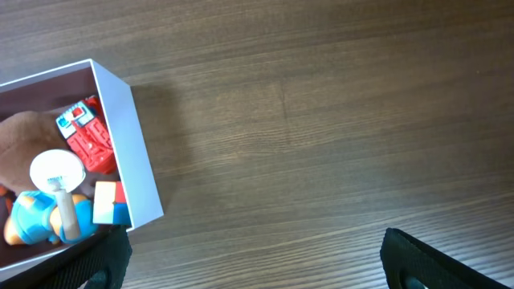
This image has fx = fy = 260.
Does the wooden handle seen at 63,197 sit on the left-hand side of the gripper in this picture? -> yes
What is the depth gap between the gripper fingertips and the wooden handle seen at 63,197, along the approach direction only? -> approx. 16.2 cm
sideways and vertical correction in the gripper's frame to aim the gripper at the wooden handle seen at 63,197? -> left by 21.3 cm, down by 10.1 cm
